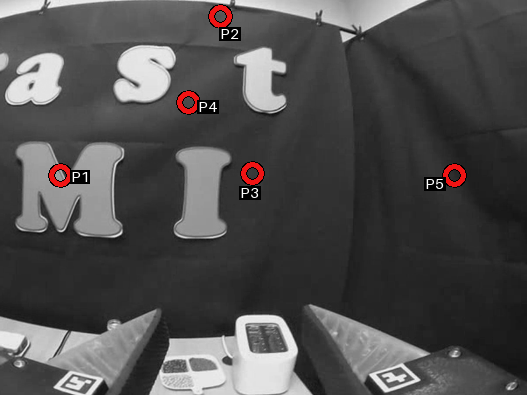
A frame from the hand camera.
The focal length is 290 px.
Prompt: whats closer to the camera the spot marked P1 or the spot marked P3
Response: the spot marked P1

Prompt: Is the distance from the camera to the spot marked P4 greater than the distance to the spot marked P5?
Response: yes

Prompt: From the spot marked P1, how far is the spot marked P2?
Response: 839 mm

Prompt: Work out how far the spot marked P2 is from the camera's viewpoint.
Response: 829 mm

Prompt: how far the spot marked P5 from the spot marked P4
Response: 818 mm

